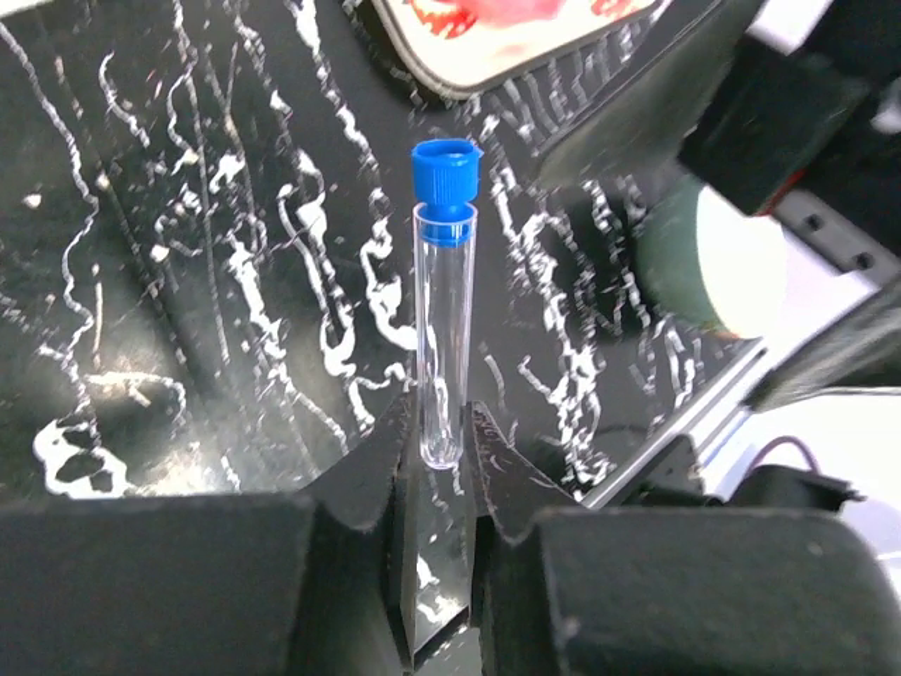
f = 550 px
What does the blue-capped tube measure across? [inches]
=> 0.5 inches
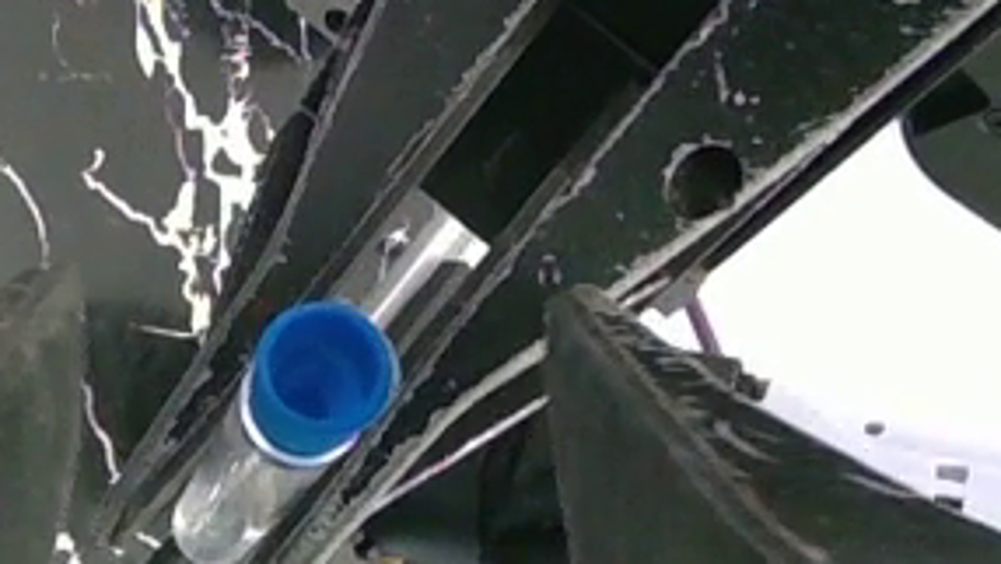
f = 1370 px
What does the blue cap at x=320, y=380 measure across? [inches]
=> 0.6 inches
